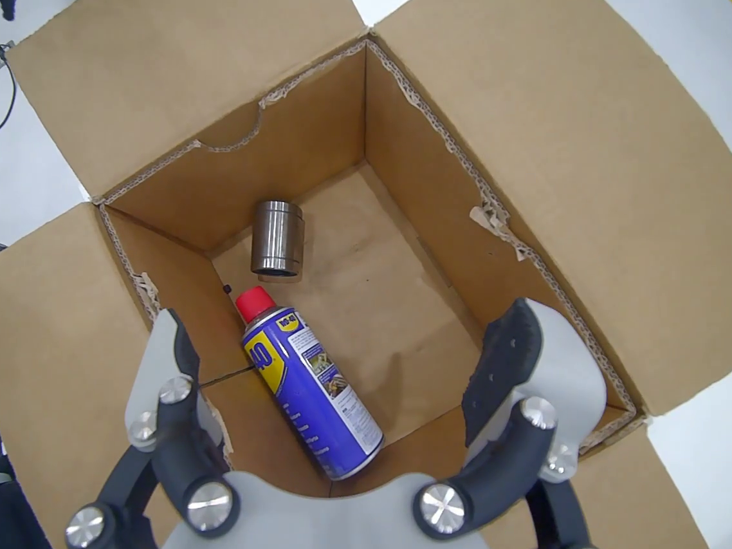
The span of the spray can from edge to edge is 0.06 m.
The distance between the lens and the cardboard box is 0.18 m.
